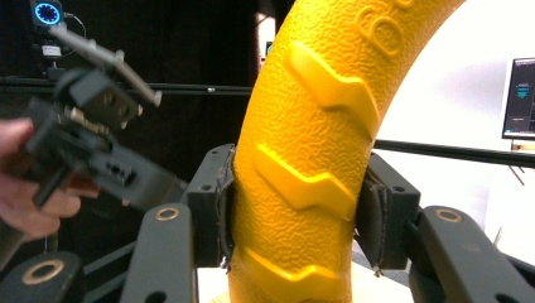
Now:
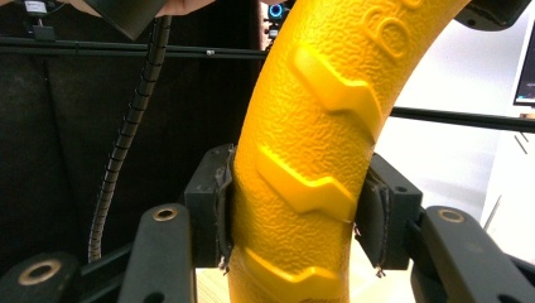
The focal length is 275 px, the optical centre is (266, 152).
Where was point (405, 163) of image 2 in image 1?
hidden
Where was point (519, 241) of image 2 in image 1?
hidden
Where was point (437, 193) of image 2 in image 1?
hidden
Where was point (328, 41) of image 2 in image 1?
moved
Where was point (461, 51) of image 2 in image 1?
[448, 88]
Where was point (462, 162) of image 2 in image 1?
[458, 194]
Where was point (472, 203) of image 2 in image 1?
hidden
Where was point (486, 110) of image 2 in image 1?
[477, 143]
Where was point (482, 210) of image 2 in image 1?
hidden
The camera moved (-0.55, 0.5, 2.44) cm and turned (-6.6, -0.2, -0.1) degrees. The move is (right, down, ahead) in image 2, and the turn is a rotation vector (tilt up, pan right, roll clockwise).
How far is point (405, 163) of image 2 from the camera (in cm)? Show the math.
In image 1: hidden, so can't triangulate
Estimated depth ~ 154.6 cm
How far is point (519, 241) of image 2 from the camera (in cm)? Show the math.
In image 1: hidden, so can't triangulate
Estimated depth ~ 147.8 cm
